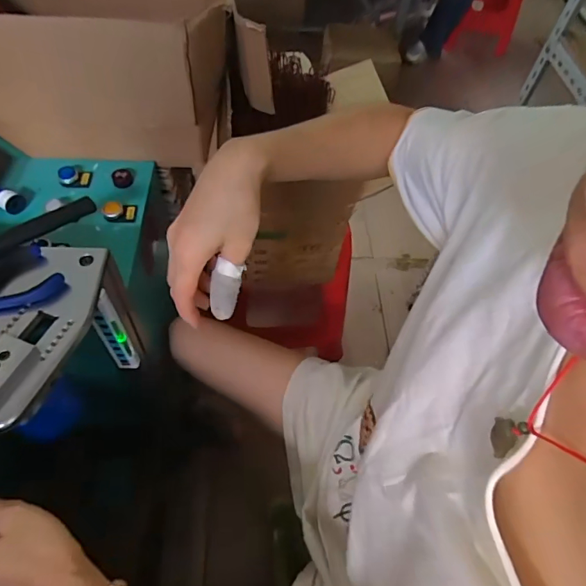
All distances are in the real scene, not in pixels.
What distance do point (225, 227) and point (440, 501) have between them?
238mm

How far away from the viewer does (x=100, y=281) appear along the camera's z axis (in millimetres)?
465

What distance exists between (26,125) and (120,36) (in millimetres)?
199

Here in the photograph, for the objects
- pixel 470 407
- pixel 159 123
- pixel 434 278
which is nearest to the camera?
pixel 470 407

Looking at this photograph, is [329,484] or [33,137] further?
[33,137]

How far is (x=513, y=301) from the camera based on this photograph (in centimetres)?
24.9

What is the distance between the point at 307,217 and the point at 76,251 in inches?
14.08

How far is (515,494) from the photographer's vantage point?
199 millimetres

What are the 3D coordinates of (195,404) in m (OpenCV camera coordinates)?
(-0.220, 0.250, 0.993)

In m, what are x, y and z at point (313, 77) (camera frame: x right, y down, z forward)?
(0.039, -0.431, 0.860)

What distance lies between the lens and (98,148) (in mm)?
650

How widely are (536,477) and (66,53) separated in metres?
0.635

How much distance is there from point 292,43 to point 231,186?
2.009 m

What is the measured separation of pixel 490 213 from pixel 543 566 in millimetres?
189

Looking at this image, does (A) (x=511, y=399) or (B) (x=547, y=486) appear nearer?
(B) (x=547, y=486)

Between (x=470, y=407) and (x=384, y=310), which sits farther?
(x=384, y=310)

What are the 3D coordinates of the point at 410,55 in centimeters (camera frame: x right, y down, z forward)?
(62.5, -127.1, 230.8)

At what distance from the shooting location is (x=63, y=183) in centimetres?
64.0

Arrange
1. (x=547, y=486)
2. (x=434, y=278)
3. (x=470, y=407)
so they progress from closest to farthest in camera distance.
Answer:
(x=547, y=486) → (x=470, y=407) → (x=434, y=278)

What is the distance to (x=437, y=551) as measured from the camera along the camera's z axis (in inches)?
10.30

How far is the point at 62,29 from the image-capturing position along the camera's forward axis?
1.664 ft

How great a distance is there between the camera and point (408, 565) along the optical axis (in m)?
0.287

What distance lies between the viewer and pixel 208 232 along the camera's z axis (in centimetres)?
33.9
